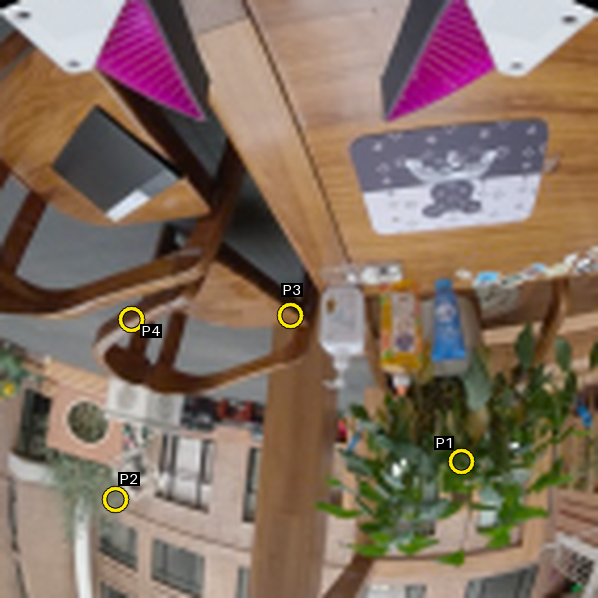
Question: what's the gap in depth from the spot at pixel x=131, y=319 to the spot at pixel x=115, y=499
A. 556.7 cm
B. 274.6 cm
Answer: A.

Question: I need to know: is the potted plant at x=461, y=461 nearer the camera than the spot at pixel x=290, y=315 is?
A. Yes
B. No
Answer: A.

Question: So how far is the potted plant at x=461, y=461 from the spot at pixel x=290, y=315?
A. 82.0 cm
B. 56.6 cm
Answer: A.

